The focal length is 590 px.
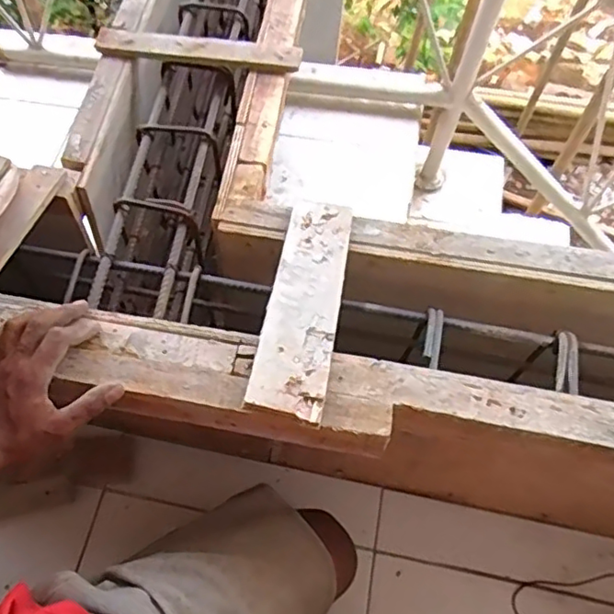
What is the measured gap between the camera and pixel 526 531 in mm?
842

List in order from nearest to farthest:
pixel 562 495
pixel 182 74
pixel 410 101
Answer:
pixel 562 495, pixel 182 74, pixel 410 101

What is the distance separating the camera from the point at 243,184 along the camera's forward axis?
757 mm

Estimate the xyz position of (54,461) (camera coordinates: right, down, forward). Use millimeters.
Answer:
(-372, 228, 819)

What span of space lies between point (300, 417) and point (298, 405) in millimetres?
11

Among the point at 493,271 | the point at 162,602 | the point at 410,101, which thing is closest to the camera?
the point at 162,602

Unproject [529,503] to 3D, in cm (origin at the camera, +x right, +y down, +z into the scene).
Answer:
(29.4, 26.6, 82.2)

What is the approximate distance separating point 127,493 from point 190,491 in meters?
0.094

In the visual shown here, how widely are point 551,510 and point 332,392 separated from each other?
0.449 meters

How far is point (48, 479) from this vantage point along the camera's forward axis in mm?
809

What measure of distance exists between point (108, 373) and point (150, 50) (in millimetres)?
524

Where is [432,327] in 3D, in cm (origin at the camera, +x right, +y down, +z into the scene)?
(13.6, 2.6, 68.9)

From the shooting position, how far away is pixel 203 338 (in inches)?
23.66

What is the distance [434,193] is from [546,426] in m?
1.108

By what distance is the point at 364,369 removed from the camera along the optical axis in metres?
0.588

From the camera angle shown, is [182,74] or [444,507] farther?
[182,74]

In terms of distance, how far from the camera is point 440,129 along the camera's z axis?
147.8 cm

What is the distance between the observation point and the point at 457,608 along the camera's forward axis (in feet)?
2.601

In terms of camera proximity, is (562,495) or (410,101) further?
(410,101)

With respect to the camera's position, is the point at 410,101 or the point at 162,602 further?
the point at 410,101

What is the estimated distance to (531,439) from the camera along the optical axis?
0.581 m

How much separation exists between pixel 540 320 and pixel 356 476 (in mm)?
322

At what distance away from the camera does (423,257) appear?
711mm
